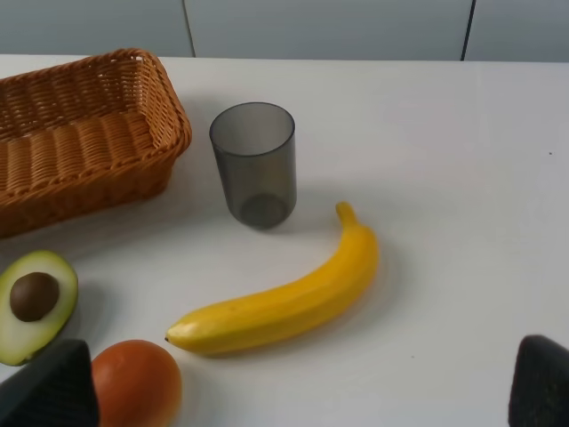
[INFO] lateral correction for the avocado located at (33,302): left
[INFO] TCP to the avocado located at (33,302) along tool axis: 249 millimetres
